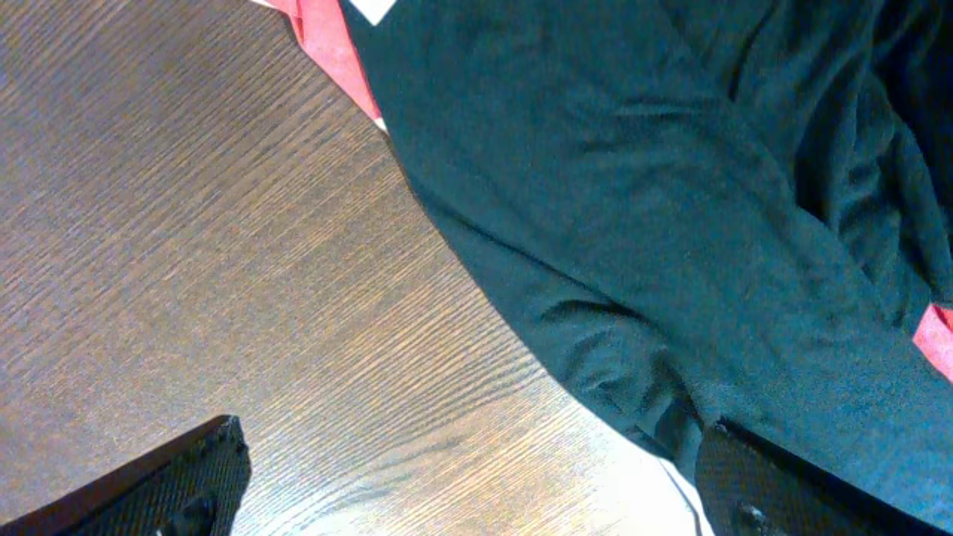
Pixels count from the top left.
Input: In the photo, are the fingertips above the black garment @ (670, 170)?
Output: no
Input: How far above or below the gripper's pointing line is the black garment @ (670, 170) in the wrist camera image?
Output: 1.4 centimeters up
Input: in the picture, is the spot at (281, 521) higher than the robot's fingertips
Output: no
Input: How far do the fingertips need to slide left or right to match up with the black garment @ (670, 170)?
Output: 10.0 centimeters right
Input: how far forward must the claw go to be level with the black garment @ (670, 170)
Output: 17.2 centimeters
